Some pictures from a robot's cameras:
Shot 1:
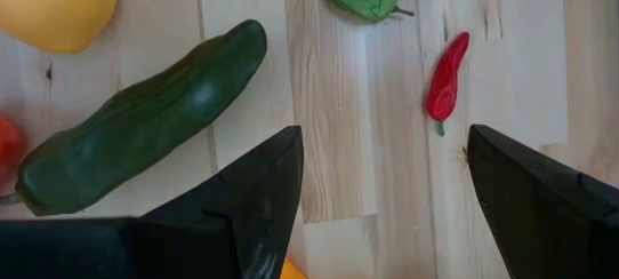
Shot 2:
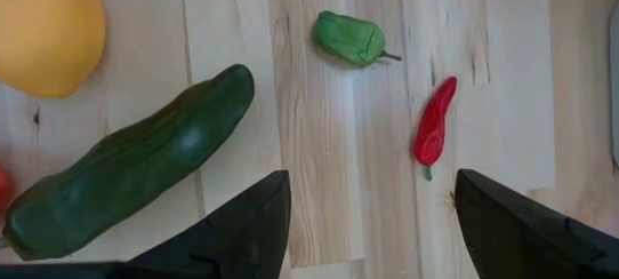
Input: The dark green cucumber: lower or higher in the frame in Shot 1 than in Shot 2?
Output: higher
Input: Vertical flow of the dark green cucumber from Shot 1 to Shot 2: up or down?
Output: down
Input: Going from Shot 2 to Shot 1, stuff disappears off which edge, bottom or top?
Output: top
